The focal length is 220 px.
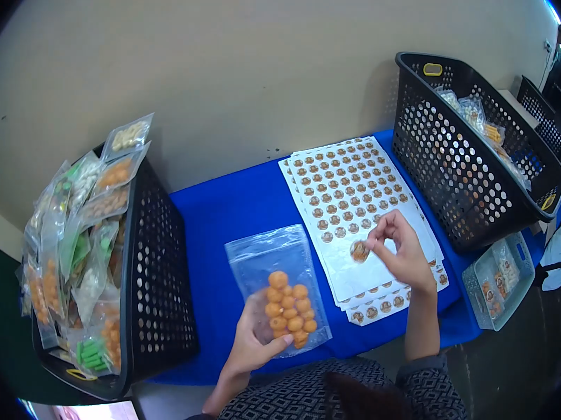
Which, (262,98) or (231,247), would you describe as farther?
(262,98)

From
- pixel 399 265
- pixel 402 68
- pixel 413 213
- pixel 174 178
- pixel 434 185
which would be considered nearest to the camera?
pixel 399 265

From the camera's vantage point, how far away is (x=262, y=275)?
0.243 metres

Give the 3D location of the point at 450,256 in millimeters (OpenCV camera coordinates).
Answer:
(483, 139, 461)

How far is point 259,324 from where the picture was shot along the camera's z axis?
242 mm

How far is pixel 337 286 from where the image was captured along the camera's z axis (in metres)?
0.496

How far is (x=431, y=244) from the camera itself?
497 millimetres

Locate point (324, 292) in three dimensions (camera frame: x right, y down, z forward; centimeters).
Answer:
(10.8, 20.3, 49.5)

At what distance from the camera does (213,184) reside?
2.320 ft

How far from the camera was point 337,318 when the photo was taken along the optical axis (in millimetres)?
461

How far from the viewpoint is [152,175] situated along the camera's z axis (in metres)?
0.431

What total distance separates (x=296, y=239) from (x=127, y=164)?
1.111ft

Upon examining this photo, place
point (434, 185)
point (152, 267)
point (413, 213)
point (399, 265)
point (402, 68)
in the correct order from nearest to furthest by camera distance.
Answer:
point (399, 265) → point (152, 267) → point (402, 68) → point (434, 185) → point (413, 213)

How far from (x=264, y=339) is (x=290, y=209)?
42.3cm

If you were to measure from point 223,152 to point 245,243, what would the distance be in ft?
1.521

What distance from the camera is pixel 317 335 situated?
0.250 metres

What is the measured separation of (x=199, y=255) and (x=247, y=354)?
42.4 cm

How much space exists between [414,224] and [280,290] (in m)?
0.490

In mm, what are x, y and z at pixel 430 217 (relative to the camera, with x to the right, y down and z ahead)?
(444, 27, 527)

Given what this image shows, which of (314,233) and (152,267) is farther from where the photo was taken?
(314,233)

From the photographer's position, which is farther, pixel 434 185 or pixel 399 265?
pixel 434 185

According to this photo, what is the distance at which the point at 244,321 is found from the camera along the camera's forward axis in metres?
0.238

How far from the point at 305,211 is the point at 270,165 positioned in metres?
0.214
